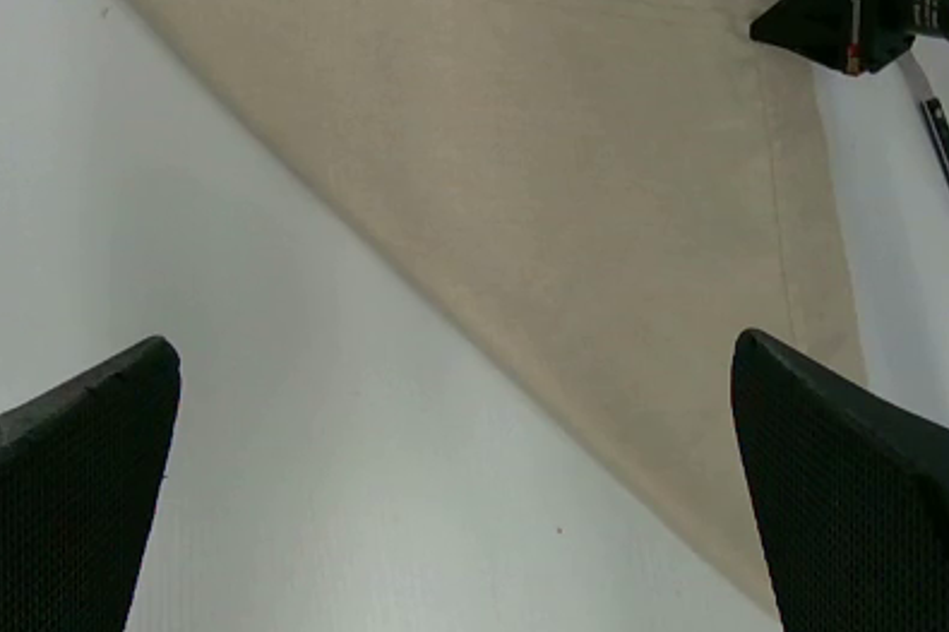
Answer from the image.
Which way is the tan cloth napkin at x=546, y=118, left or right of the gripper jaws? Right.
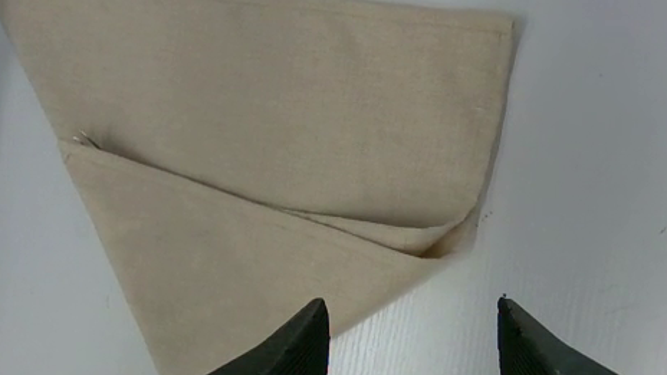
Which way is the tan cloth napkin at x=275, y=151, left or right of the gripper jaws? Left.
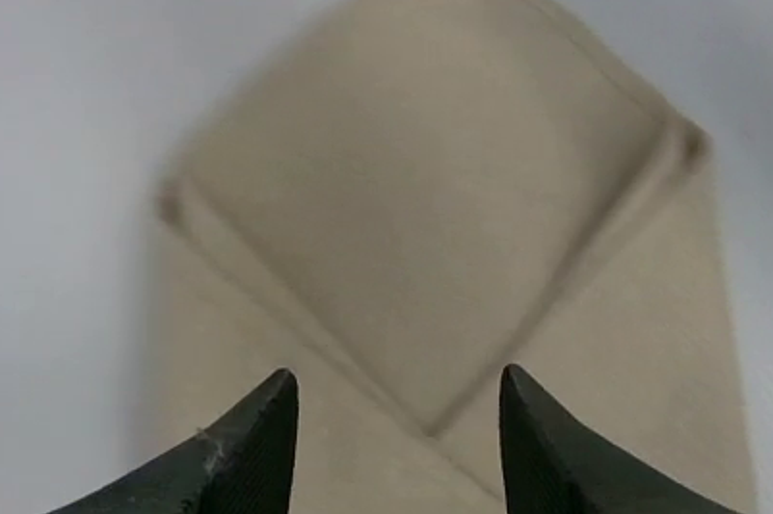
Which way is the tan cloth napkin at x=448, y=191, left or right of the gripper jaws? Right.
